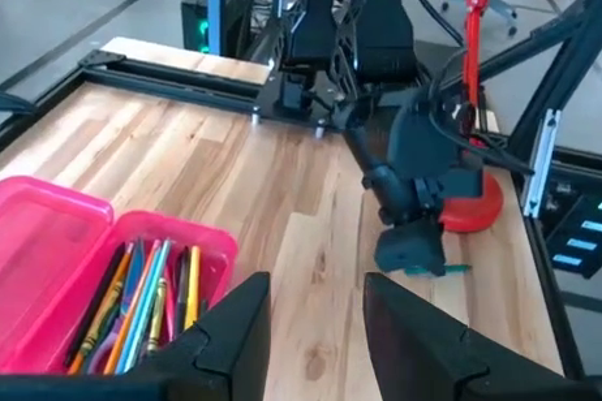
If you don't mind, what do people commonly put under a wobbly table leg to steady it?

A folded piece of paper or cardboard

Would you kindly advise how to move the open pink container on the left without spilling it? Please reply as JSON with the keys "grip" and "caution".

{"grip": "hold the rim or sides of the filled half firmly", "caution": "keep it level and do not lift it by the open lid"}

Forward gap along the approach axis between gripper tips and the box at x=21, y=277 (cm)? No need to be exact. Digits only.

30

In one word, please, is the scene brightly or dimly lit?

Brightly

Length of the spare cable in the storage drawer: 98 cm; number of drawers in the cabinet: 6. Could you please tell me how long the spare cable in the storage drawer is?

The spare cable in the storage drawer is 98 cm long.

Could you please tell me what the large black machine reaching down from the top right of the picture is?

It is a black robotic arm.

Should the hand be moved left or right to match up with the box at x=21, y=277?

left

